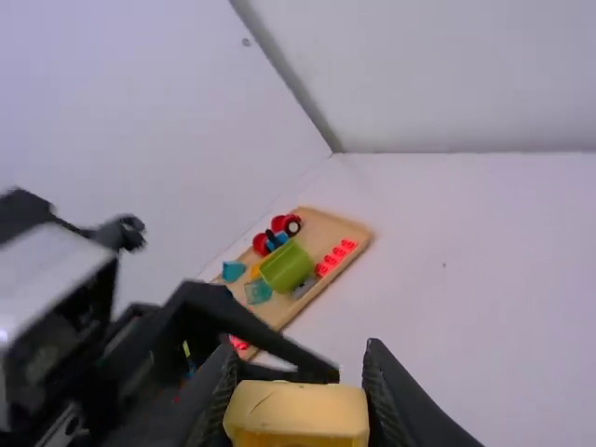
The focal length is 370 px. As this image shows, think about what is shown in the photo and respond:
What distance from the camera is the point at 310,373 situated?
169 mm

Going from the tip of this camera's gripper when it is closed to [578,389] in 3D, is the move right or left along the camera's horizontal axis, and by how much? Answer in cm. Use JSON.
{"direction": "right", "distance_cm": 16.8}

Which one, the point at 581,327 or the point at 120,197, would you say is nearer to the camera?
the point at 581,327

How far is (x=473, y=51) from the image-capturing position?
1.376 feet

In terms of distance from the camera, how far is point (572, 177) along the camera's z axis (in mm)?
353

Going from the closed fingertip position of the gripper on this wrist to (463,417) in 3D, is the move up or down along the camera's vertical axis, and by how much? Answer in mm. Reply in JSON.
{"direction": "down", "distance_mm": 94}

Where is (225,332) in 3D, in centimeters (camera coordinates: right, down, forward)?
(-3.5, 5.0, 17.3)

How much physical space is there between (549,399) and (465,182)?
0.942 feet

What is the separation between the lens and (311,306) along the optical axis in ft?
1.475

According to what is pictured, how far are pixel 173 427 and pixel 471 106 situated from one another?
52.2 centimetres

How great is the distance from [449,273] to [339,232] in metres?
0.209

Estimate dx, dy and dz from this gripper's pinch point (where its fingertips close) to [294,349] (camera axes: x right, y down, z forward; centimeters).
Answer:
(-0.3, 2.1, 7.3)

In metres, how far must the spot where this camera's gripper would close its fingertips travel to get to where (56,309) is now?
0.066

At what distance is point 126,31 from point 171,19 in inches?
3.45

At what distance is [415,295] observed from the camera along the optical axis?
0.359m

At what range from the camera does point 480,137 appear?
50.0 centimetres

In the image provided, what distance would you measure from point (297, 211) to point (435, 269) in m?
0.367

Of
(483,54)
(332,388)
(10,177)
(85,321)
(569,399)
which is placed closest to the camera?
(332,388)

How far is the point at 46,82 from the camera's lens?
62.1 cm

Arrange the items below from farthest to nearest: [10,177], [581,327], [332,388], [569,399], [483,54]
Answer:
[10,177]
[483,54]
[581,327]
[569,399]
[332,388]

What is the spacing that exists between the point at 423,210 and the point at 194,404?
44.0 centimetres

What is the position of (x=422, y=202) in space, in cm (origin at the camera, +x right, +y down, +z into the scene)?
(16.2, -3.3, 47.9)

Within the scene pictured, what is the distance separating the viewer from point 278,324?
44.7 centimetres

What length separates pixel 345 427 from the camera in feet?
0.247

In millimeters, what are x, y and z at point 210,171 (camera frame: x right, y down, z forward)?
(-183, -116, 758)

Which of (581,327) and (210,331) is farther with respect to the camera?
(581,327)

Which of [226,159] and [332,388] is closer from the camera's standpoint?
[332,388]
